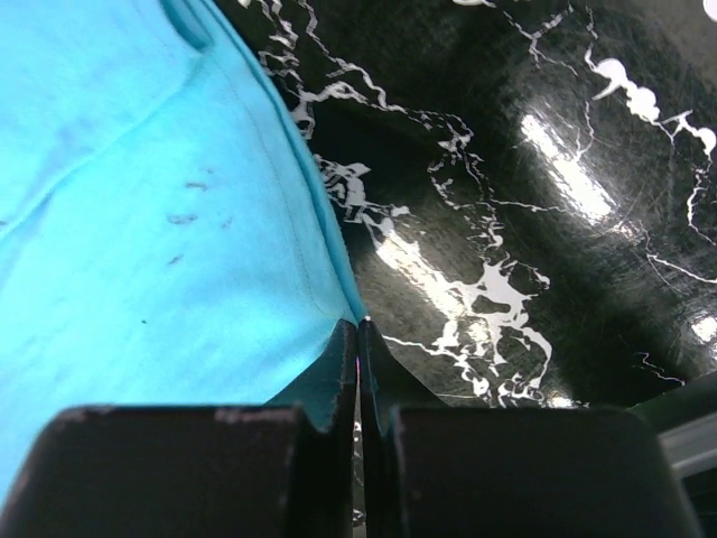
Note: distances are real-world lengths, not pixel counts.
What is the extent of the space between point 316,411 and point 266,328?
0.559 ft

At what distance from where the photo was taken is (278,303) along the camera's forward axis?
0.23 m

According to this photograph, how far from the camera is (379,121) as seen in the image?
181 mm

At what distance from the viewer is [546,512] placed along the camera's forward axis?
29 millimetres

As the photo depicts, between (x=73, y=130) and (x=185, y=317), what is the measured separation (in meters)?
0.11

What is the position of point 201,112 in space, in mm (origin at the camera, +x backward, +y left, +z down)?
(-193, 72, -71)

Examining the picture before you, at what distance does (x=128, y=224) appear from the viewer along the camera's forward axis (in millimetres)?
233

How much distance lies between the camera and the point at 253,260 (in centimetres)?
22.2

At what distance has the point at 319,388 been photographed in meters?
0.09

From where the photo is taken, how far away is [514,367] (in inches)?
8.74

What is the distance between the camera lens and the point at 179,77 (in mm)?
188

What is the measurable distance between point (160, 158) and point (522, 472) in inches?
8.65

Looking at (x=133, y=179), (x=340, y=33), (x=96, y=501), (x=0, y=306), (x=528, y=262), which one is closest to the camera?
(x=96, y=501)

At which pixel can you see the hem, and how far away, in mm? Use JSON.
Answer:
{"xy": [305, 166], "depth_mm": 193}

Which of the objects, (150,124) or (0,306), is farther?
(0,306)

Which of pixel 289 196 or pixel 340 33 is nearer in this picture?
pixel 340 33

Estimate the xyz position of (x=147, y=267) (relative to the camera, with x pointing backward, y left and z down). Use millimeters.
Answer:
(-244, 121, -4)

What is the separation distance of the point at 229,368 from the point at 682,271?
0.769 ft
